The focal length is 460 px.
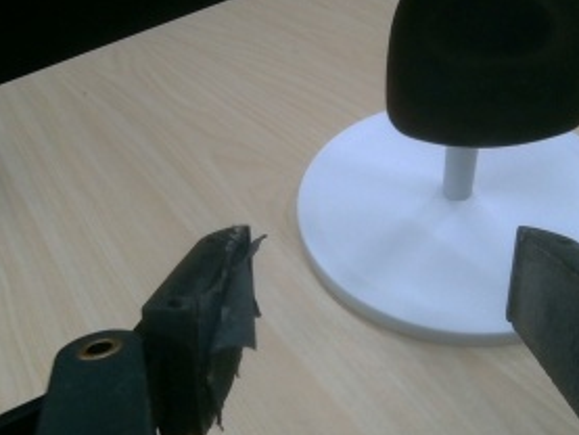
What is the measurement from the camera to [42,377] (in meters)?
0.257

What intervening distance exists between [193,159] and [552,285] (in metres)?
0.321

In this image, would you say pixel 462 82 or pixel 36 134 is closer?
pixel 462 82

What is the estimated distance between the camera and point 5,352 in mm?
274

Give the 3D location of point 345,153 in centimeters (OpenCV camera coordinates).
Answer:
(4.1, -4.6, 32.5)

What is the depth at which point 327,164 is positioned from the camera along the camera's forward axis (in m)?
0.320

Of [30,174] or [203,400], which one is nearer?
[203,400]

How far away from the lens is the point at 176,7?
2.395 feet

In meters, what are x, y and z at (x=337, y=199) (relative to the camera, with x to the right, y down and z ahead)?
(0.032, -0.011, 0.294)

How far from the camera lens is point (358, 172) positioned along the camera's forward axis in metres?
0.308

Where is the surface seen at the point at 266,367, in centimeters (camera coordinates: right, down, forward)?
(-1.1, 7.7, 23.5)

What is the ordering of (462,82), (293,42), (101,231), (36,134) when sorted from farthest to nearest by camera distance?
(293,42)
(36,134)
(101,231)
(462,82)

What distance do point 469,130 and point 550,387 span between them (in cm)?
12.9

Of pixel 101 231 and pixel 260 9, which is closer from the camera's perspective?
pixel 101 231

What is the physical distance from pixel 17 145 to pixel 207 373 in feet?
1.410

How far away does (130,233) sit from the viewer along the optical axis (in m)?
0.324

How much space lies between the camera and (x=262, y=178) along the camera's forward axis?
34.0 centimetres

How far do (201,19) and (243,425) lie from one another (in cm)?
49.2

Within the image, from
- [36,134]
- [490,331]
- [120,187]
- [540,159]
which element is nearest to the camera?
[490,331]

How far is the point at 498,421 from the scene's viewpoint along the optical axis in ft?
0.636

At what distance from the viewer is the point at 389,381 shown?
216 mm

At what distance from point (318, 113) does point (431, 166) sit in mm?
124

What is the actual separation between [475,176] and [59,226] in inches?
11.48
